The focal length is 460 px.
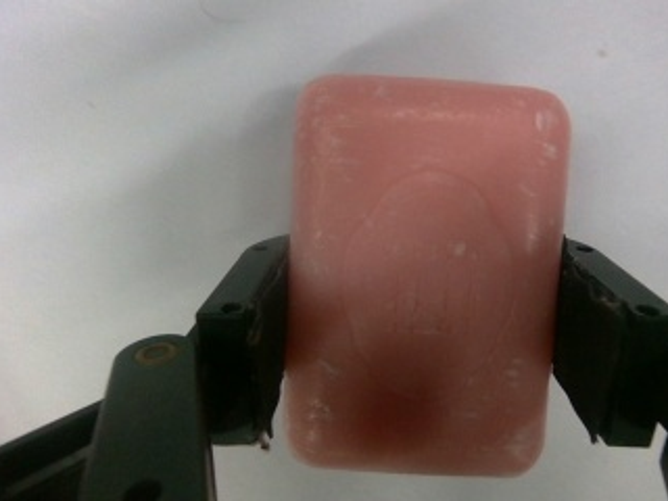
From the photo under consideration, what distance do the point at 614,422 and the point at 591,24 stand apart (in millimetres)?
93

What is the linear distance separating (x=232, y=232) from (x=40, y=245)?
0.049m

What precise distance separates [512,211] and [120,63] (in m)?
0.099

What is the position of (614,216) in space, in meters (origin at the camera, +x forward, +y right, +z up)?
(0.109, 0.071, 0.009)

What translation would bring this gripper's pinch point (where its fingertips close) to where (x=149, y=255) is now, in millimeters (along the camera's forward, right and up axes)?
(7, -64, 5)

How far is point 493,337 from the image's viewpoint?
0.072 metres

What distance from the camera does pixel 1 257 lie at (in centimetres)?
12.1

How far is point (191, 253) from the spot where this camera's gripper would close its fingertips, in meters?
0.054

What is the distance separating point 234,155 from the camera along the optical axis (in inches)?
4.50

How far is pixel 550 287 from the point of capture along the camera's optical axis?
2.88 inches

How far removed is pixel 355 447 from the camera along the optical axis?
0.079 meters

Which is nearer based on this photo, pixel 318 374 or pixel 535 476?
pixel 318 374

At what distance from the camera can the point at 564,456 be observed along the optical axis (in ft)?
0.382

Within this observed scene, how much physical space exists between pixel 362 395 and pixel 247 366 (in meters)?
0.021

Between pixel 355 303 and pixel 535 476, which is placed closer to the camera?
pixel 355 303

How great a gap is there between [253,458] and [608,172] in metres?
0.114

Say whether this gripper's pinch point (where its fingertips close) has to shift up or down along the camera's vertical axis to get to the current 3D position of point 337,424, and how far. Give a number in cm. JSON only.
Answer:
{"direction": "down", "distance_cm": 2.4}

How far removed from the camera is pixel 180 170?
116 millimetres

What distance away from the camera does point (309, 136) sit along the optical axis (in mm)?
77

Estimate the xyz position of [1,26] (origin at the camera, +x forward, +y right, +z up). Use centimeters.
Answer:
(11.5, -7.9, 5.4)

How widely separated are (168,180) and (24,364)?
0.202ft

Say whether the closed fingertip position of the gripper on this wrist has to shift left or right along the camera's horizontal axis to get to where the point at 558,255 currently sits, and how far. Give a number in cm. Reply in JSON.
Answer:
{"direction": "right", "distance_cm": 2.0}

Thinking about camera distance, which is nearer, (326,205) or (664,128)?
(326,205)

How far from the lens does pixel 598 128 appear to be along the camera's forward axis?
0.107 meters

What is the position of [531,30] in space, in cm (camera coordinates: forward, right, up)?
(10.6, 4.8, 5.4)
